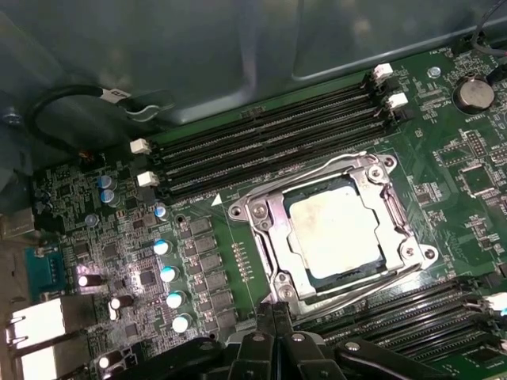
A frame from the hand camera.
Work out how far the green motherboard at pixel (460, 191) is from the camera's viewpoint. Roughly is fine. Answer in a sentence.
The depth of the green motherboard at pixel (460, 191) is 18 cm.
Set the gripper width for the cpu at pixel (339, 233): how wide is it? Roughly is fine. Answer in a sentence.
The cpu at pixel (339, 233) is approximately 4 cm in width.
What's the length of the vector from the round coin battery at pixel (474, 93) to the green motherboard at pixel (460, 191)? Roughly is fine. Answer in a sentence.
distance from the round coin battery at pixel (474, 93) to the green motherboard at pixel (460, 191) is roughly 6 cm
